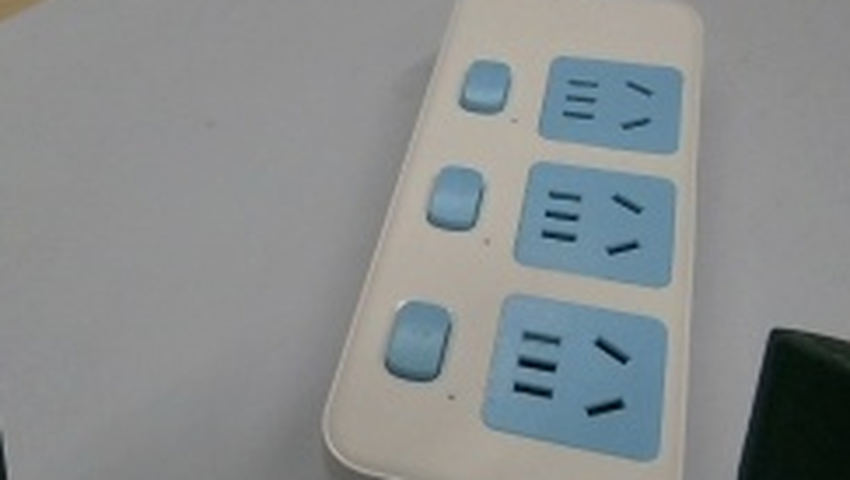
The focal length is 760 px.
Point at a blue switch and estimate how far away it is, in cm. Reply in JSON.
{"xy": [418, 345], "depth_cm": 16.3}
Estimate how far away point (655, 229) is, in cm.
17.6
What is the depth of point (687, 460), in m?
0.176
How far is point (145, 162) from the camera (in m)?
0.247
